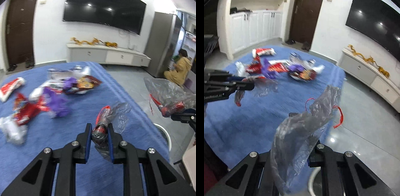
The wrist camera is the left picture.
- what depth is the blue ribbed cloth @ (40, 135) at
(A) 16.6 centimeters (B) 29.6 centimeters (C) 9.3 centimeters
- A
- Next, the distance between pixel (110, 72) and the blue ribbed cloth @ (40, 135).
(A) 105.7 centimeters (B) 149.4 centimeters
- B
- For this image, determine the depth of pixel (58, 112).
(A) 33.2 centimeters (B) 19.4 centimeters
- B
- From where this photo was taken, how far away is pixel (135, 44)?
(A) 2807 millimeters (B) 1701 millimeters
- B
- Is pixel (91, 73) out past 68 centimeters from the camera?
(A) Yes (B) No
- B
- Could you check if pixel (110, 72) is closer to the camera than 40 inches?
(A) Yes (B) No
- B
